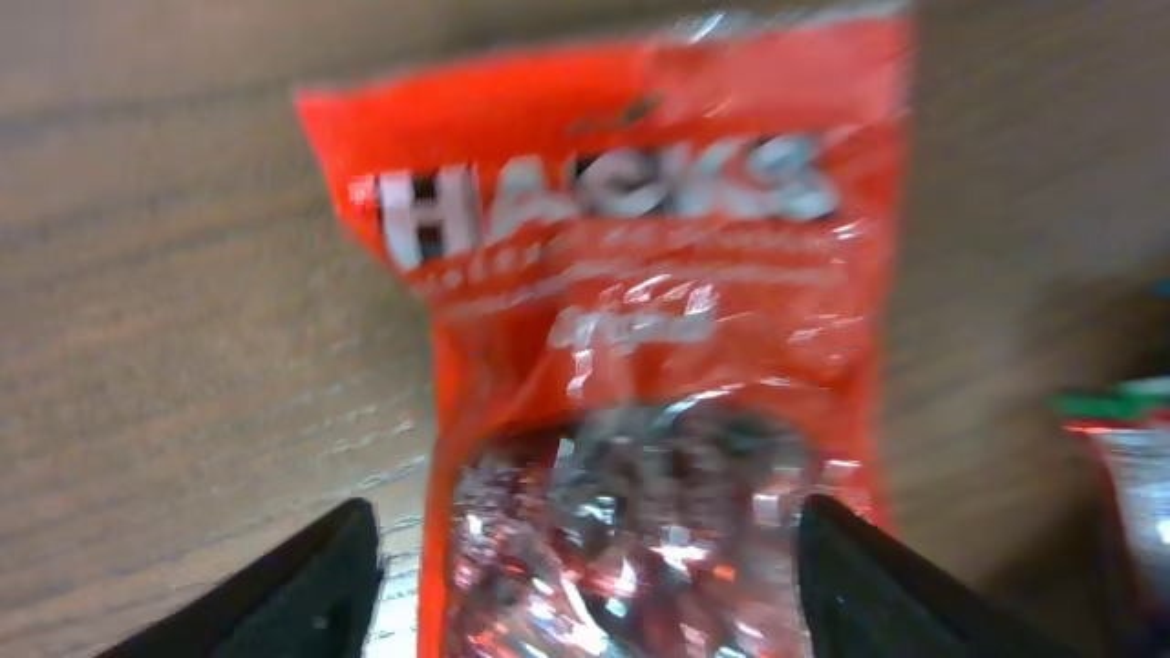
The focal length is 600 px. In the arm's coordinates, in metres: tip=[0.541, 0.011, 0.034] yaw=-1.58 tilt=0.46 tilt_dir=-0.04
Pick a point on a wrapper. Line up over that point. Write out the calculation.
Wrapper: pixel (618, 194)
Where the gripper would land: (578, 524)
Error right in the picture ≈ 0.006 m
Error up in the picture ≈ 0.058 m
Picture right, in the arm's axes = (cos(yaw), sin(yaw)) = (cos(-1.58), sin(-1.58)) = (-0.009, -1.000)
Picture up, in the arm's axes = (-sin(yaw), cos(yaw)) = (1.000, -0.009)
Move = error right * picture right + error up * picture up = 0.006 * (-0.009, -1.000) + 0.058 * (1.000, -0.009) = (0.058, -0.007) m
Target = tip + move = (0.541, 0.011) + (0.058, -0.007) = (0.599, 0.004) m
Distance to move = sqrt(0.058^2 + (-0.007)^2) = 0.058 m
Lined up before the move (within 0.02 m)? 0.058 >= 0.02, so no
